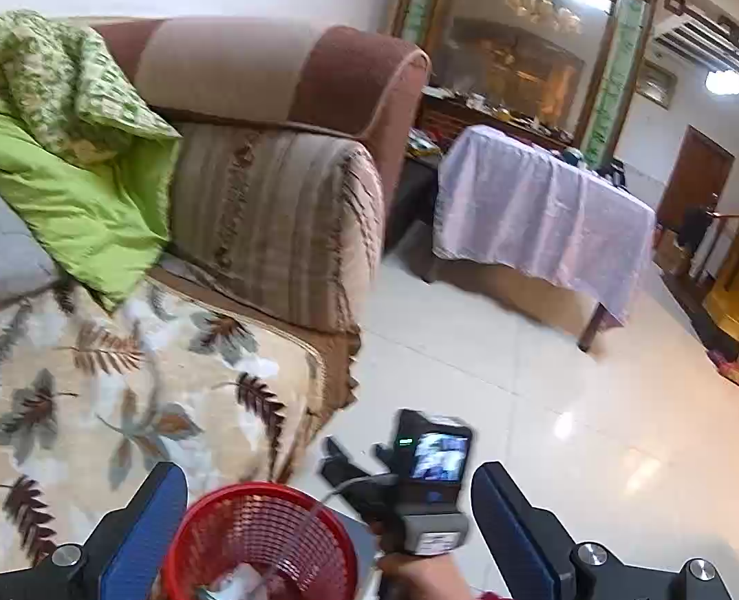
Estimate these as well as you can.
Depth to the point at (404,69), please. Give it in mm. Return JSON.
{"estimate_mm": 677}

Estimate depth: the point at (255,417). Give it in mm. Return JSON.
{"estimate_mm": 569}

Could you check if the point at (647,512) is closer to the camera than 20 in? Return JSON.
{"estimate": false}

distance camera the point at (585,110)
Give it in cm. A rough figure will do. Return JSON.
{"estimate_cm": 270}

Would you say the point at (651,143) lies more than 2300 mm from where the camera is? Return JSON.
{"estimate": true}

